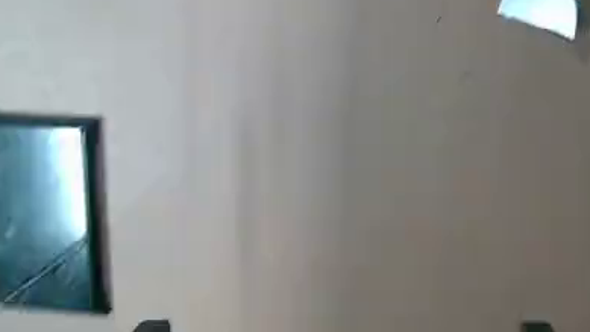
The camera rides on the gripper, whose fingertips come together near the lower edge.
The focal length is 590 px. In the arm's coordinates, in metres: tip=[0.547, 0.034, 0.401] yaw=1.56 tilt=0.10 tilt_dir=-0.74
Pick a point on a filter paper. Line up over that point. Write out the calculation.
Filter paper: pixel (540, 0)
Going straight down, the gripper lands at: (403, 100)
Offset right in the picture ≈ 0.118 m
Offset up in the picture ≈ 0.089 m
Picture right, in the arm's axes = (cos(yaw), sin(yaw)) = (cos(1.56), sin(1.56)) = (0.011, 1.000)
Picture up, in the arm's axes = (-sin(yaw), cos(yaw)) = (-1.000, 0.011)
Move = offset right × picture right + offset up × picture up = 0.118 × (0.011, 1.000) + 0.089 × (-1.000, 0.011) = (-0.088, 0.119) m
Target = tip + move = (0.547, 0.034) + (-0.088, 0.119) = (0.459, 0.153) m
Distance to move = √((-0.088)² + 0.119²) = 0.148 m
Lined up already (within 0.02 m)? 0.148 ≥ 0.02, so no
